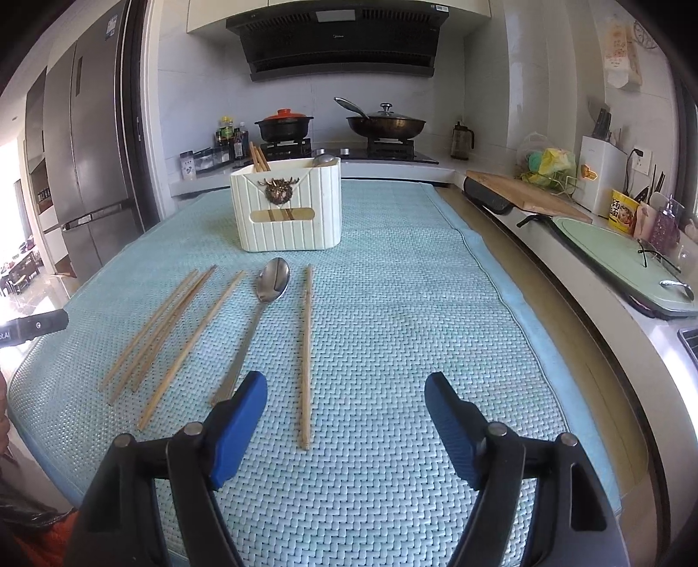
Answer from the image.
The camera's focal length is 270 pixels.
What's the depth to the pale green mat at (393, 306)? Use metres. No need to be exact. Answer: 0.28 metres
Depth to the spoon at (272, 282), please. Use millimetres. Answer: 296 millimetres
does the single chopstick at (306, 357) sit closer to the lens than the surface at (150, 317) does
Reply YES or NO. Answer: YES
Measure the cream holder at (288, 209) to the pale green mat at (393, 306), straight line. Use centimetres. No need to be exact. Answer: 20 centimetres
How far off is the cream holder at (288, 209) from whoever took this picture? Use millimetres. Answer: 351 millimetres
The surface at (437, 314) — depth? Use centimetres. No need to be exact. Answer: 27 centimetres
